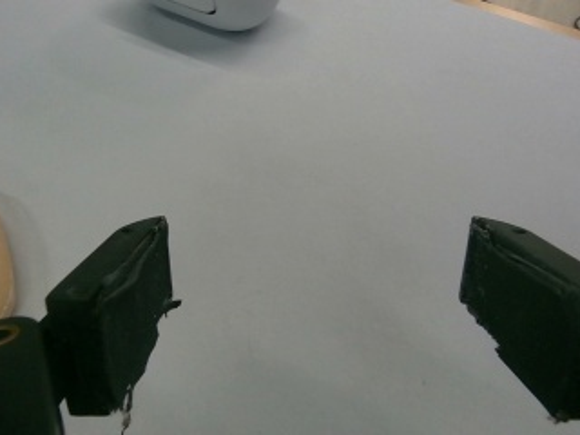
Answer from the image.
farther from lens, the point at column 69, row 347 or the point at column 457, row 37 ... The point at column 457, row 37.
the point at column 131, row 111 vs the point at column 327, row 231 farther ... The point at column 131, row 111.
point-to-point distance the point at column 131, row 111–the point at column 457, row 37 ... 0.259m.
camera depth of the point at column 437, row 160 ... 0.245m.
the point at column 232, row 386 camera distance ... 0.166m.
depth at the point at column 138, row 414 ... 0.158m.
